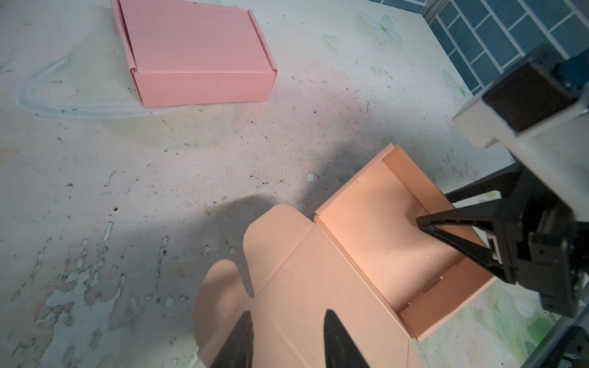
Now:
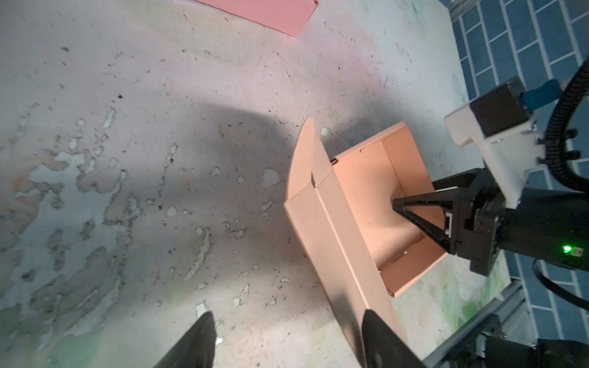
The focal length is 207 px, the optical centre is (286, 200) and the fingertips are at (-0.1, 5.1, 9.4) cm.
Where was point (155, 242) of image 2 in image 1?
[156, 336]
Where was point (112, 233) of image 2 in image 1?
[117, 337]
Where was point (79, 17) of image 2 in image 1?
[79, 155]
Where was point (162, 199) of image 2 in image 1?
[159, 292]
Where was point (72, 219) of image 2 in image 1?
[82, 332]
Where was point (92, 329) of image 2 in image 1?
out of view
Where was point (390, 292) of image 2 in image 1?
[414, 334]
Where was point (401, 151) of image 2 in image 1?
[403, 168]
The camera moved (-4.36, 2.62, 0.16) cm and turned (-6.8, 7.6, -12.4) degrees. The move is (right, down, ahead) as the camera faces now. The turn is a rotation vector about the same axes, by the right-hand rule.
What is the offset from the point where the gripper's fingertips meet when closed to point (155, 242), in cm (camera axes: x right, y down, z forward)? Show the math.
Match in image 1: (156, 336)
Lens distortion: small
With the camera's turn undone = (156, 336) rotated by (6.8, -7.6, 12.4) degrees = (98, 281)
Disparity in x = 98 - 155 = -57 px
Pixels from centre = 98 - 286 = -188 px
Depth = (focal length * move right - pixels from centre * move ahead) / disparity = (207 * (-4.36) - (-188) * 0.16) / (-57) = (-902.52 - (-30.08)) / (-57) = -872.44 / (-57) = 15.3 cm
Right of the camera ~ -9.7 cm
Down from the camera ~ 2.8 cm
Offset = (right, down, depth) - fingertips = (-9.7, 2.8, 15.3) - (-0.1, 5.1, 9.4) = (-9.6, -2.3, 5.9) cm
Is that point where the fingertips would close? no
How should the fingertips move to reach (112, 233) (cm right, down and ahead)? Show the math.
Match in image 1: (117, 337)
Lens distortion: small
With the camera's turn undone = (117, 337) rotated by (6.8, -7.6, 12.4) degrees = (52, 276)
Disparity in x = 52 - 112 = -60 px
Pixels from centre = 52 - 286 = -234 px
Depth = (focal length * move right - pixels from centre * move ahead) / disparity = (207 * (-4.36) - (-234) * 0.16) / (-60) = (-902.52 - (-37.44)) / (-60) = -865.08 / (-60) = 14.4 cm
Right of the camera ~ -12.1 cm
Down from the camera ~ 2.1 cm
Offset = (right, down, depth) - fingertips = (-12.1, 2.1, 14.4) - (-0.1, 5.1, 9.4) = (-12.0, -3.0, 5.0) cm
Is that point where the fingertips would close? no
